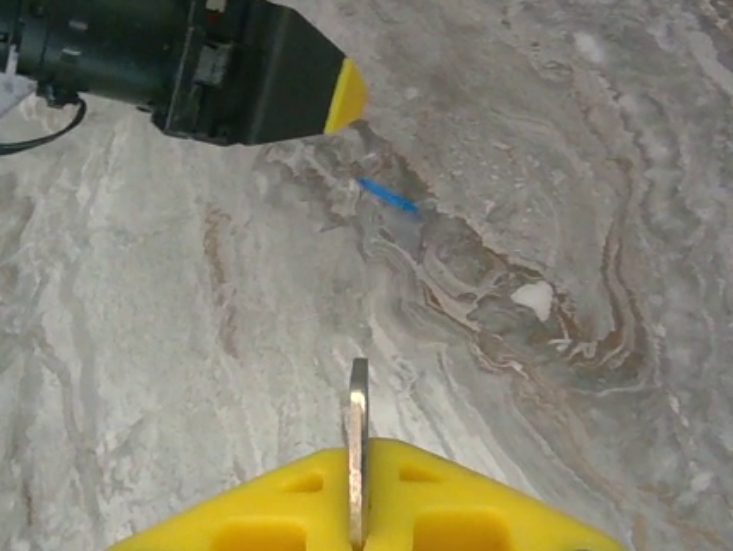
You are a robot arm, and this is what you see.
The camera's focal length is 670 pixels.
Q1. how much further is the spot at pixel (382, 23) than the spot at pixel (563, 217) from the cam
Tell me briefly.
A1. Roughly 14.6 cm.

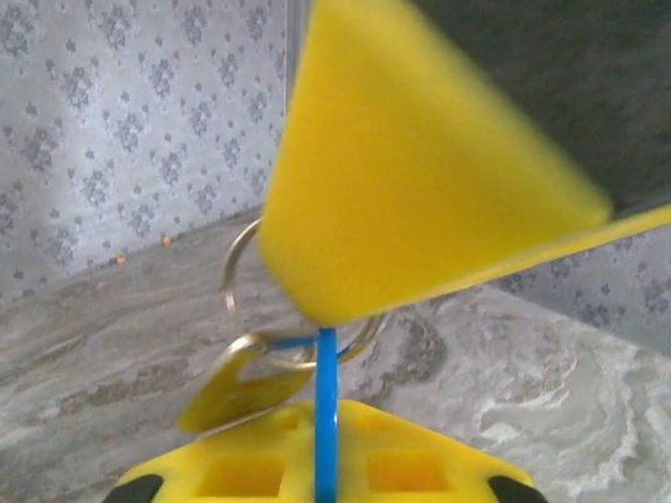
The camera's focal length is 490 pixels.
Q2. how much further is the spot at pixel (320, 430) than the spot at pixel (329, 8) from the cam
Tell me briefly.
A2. Roughly 2.2 cm.

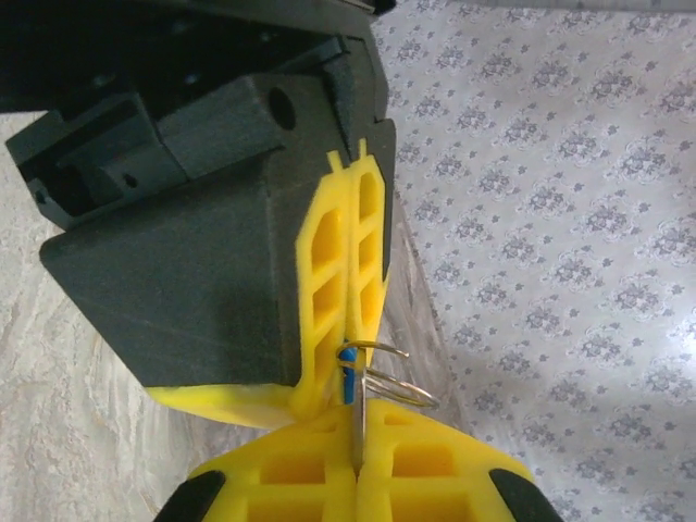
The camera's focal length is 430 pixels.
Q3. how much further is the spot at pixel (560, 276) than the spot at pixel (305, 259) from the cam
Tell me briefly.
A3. Roughly 57.6 cm.

